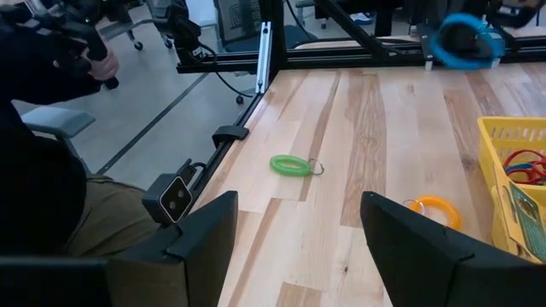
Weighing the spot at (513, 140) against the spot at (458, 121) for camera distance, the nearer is the spot at (513, 140).
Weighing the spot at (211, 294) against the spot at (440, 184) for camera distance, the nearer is the spot at (211, 294).
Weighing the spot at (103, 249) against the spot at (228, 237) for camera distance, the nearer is the spot at (228, 237).
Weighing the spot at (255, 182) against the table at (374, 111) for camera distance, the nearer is the spot at (255, 182).
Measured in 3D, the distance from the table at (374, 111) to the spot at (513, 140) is 186 millimetres.
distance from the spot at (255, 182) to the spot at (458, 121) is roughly 306 millimetres
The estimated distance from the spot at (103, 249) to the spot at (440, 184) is 539 millimetres.
